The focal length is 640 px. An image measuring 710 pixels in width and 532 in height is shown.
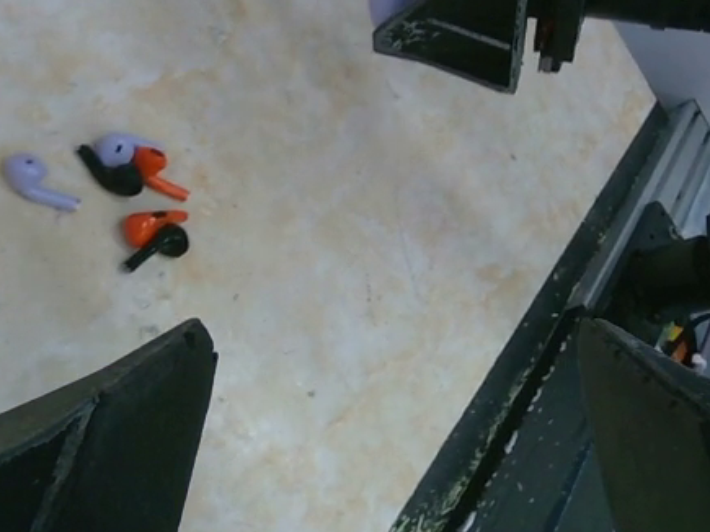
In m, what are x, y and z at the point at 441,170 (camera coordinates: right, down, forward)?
(0.060, -0.066, 0.439)

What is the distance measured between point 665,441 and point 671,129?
27.39 inches

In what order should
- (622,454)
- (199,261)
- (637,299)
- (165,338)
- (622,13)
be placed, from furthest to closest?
(637,299)
(199,261)
(622,13)
(165,338)
(622,454)

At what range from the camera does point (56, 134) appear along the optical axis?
29.2cm

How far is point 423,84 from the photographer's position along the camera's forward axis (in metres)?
0.45

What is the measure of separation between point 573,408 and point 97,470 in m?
0.42

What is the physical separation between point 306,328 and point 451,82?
232mm

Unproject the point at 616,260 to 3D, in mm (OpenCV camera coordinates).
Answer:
(226, -5, 538)

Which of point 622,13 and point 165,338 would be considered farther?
point 622,13

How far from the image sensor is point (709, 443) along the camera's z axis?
0.278 feet

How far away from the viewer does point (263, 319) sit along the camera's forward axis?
0.33 meters

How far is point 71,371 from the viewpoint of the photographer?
0.27 meters

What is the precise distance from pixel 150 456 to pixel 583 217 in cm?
48.5

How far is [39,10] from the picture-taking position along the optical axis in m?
0.30

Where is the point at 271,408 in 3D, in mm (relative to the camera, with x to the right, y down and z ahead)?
(-41, 71, 323)

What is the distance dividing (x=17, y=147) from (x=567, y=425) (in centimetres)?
38.0

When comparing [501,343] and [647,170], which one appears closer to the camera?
[501,343]

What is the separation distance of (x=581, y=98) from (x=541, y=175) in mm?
125

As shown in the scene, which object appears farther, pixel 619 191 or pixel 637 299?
pixel 619 191

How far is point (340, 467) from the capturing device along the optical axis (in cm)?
33.7

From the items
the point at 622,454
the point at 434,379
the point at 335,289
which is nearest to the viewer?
the point at 622,454

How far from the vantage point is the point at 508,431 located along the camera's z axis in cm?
42.2

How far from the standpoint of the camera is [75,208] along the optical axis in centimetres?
28.7
